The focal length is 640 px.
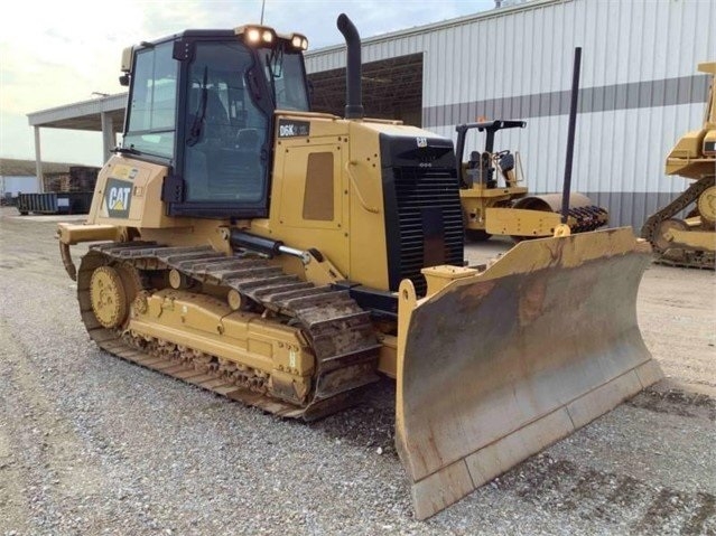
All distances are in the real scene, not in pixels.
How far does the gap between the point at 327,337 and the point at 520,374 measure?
1.24 meters

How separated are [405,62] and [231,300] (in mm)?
16803

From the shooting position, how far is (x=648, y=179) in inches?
567

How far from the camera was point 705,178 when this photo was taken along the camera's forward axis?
36.8ft

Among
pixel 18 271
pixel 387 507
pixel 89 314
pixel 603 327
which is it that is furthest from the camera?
pixel 18 271

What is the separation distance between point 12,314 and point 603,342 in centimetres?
671

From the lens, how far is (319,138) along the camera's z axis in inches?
182

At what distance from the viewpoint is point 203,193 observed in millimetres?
5289

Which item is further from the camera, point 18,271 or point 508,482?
point 18,271

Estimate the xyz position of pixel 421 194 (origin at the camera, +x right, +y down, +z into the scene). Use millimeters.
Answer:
(454, -526, 4551)

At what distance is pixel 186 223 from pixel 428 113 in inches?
551

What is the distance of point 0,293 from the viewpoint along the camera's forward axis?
30.2 ft

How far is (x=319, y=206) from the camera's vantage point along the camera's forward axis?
4691mm

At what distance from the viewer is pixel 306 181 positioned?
4750 millimetres

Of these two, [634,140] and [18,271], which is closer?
[18,271]

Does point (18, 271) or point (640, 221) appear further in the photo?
point (640, 221)

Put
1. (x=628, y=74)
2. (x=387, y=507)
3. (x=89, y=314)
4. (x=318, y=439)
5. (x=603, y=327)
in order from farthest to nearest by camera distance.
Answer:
(x=628, y=74) → (x=89, y=314) → (x=603, y=327) → (x=318, y=439) → (x=387, y=507)

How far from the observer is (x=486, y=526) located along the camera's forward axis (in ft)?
9.98

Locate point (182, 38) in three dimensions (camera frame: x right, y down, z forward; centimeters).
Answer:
(-141, -184, 513)

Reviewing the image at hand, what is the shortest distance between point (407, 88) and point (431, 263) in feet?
75.1

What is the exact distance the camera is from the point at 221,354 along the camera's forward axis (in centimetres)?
484

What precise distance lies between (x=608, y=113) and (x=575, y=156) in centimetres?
126

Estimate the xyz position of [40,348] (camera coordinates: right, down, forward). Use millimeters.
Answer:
(-3083, 784, 6219)
